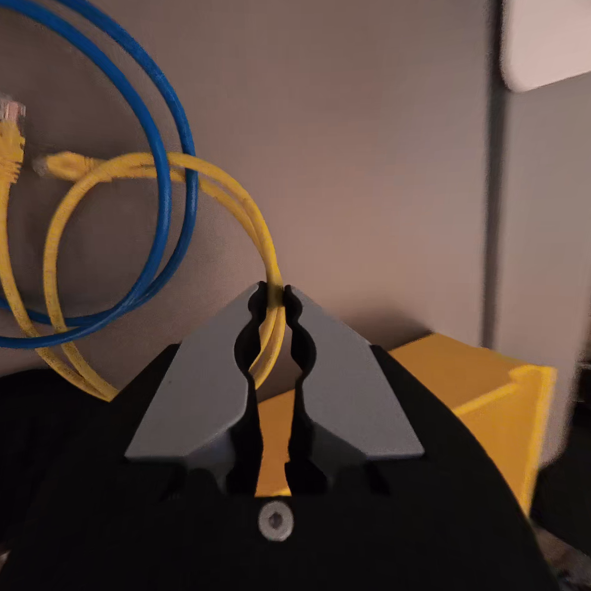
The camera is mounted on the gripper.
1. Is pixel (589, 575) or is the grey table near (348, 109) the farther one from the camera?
pixel (589, 575)
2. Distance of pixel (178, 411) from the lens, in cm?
7.1 centimeters
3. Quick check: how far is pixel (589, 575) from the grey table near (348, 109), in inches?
210.0 inches
